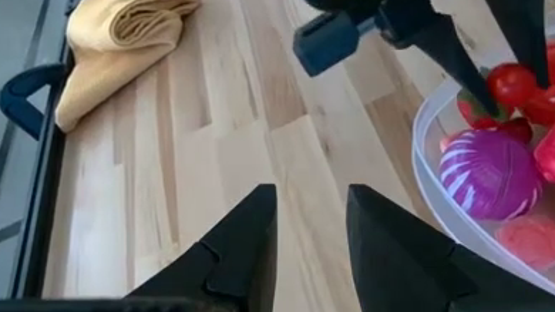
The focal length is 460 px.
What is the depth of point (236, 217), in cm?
8.6
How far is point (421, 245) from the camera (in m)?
0.074
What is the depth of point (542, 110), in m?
0.259
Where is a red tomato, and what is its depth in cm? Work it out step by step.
Pixel: (510, 80)
Opposite edges: (494, 67), (527, 100)
Apparent span = sqrt((527 - 494)**2 + (100 - 67)**2) = 47 px
Actual span ~ 2.6 cm
Depth = focal length * actual span / apparent span = 460 * 2.6 / 47 = 25.4 cm
